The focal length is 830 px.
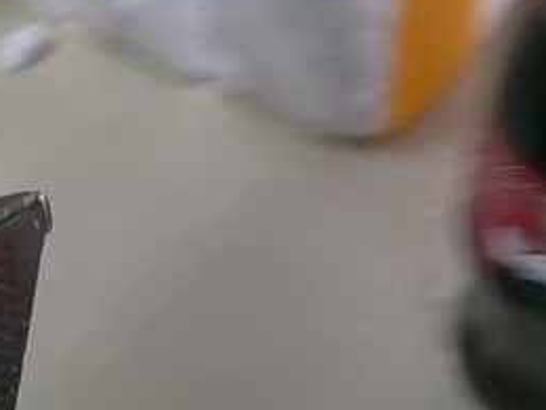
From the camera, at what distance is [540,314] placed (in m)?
0.171

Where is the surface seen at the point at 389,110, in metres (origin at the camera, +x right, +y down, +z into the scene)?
(0.038, -0.031, 0.274)

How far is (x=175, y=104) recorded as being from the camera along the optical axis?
0.325 m

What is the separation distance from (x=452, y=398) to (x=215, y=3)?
13.9 centimetres

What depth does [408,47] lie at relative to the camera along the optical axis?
26.1 centimetres

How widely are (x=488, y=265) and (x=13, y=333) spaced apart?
0.115 m

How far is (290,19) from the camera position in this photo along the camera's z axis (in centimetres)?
24.5

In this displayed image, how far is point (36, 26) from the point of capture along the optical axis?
1.185 ft

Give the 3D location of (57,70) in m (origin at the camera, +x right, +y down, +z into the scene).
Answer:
(-0.092, -0.057, 0.346)

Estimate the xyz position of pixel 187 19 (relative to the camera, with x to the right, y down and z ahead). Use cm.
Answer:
(-2.9, -6.3, 28.1)

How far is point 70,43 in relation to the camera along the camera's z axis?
1.156 feet

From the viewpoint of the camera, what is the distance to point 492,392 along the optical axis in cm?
21.6

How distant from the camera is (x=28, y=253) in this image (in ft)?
0.308

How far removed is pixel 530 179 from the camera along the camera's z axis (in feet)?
0.503
